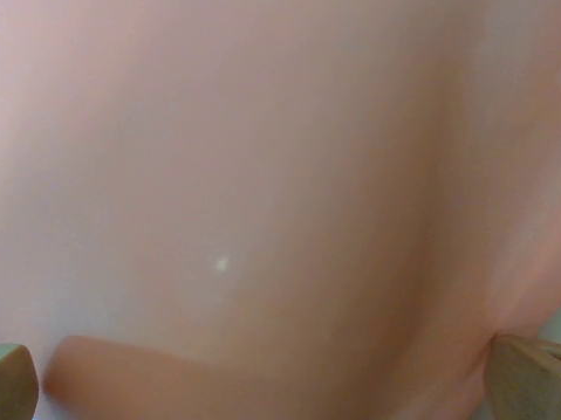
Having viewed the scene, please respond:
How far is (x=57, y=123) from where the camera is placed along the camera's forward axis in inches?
4.43

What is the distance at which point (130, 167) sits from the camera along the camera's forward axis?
0.106 metres

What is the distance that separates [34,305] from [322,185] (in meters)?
0.080

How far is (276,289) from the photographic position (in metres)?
0.094

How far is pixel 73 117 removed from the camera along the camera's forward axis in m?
0.111

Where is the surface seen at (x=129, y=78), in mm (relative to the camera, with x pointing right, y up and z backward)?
(-36, 31, -106)

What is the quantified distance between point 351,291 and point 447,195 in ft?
0.091

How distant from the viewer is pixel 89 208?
11.0cm

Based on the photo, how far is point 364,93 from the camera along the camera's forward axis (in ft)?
0.305

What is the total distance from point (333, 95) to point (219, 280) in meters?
0.045

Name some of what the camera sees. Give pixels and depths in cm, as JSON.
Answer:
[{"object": "paper", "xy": [257, 149], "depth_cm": 9.7}]

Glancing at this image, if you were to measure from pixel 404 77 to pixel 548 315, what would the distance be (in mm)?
67

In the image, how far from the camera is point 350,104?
0.306 ft

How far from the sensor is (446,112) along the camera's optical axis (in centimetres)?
9.3

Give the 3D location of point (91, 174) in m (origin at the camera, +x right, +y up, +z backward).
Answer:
(-0.046, 0.009, -0.109)
